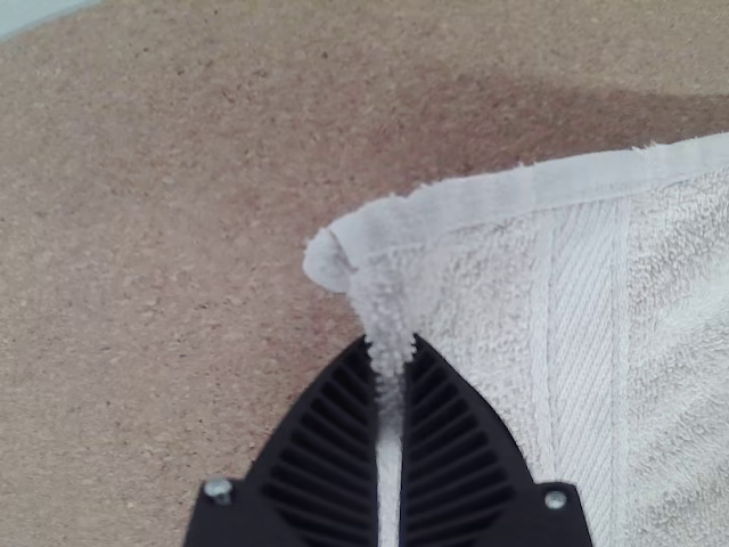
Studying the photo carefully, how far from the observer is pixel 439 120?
138 mm

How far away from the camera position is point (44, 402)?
5.24 inches

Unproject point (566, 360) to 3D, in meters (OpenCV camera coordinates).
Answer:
(0.039, 0.017, 0.136)

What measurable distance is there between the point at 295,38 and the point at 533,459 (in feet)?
0.368

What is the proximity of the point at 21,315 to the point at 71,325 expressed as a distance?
0.016 meters

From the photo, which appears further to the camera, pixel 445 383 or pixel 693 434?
pixel 693 434

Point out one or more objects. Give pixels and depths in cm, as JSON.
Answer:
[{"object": "towel", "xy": [672, 309], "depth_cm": 13.8}]

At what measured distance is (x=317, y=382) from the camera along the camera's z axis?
0.393 ft

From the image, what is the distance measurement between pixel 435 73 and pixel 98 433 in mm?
118

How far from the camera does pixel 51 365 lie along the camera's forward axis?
0.437 feet

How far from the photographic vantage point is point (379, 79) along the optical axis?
0.136 m

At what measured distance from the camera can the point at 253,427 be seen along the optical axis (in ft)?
0.452

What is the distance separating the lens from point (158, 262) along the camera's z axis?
5.28 inches

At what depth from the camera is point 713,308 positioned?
14.0 cm

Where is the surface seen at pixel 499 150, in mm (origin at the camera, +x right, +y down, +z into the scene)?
(24, -30, 139)

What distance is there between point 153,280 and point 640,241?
0.369 ft
